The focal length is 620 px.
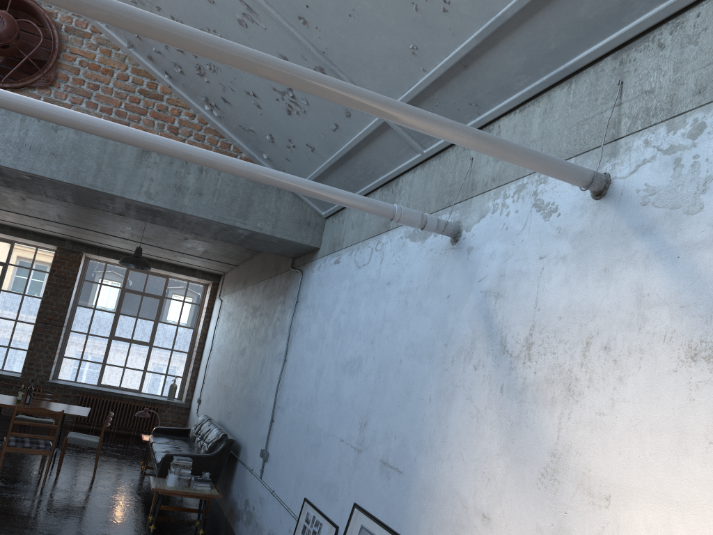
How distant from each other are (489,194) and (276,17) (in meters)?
1.97

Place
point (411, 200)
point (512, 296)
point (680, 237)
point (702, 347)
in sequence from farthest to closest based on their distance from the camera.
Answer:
point (411, 200)
point (512, 296)
point (680, 237)
point (702, 347)

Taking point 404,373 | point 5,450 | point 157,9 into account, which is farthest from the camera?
point 5,450

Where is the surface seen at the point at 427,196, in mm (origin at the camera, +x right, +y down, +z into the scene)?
(521, -521, 4510)

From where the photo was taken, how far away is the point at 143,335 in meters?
14.8

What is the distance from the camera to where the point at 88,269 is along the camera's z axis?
14.5 m

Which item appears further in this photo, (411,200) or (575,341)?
(411,200)

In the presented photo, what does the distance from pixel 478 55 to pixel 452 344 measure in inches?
65.4

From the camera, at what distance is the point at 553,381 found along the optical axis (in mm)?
2747

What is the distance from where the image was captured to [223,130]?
21.8 feet

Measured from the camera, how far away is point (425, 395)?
3.83m

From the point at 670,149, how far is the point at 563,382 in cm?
105

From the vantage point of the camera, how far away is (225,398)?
1024 centimetres

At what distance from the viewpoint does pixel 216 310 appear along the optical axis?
548 inches

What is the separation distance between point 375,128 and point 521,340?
2.31 meters

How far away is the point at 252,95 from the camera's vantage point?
560 centimetres

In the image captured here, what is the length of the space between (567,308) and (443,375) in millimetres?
1092

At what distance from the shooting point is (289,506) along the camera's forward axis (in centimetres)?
580

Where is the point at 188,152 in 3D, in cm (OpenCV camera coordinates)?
(-92, -62, 336)

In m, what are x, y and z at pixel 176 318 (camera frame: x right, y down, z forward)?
(-4.40, 1.23, 15.09)

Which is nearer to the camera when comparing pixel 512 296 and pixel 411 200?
pixel 512 296

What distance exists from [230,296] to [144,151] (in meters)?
6.34
